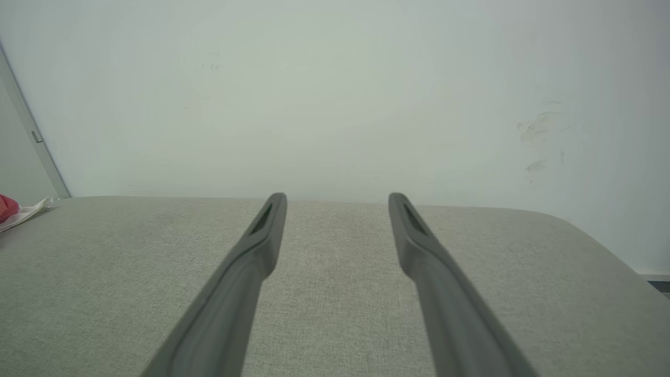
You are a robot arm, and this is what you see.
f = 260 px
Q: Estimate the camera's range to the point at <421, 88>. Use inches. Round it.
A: Depth: 22 in.
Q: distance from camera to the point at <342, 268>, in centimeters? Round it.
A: It's about 31 cm away.
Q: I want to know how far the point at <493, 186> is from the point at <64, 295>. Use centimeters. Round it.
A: About 78 cm, straight-line.
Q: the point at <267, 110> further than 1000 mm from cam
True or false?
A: false
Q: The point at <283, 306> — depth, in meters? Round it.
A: It's about 0.26 m away.
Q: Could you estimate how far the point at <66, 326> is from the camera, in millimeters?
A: I'd say 238 mm.
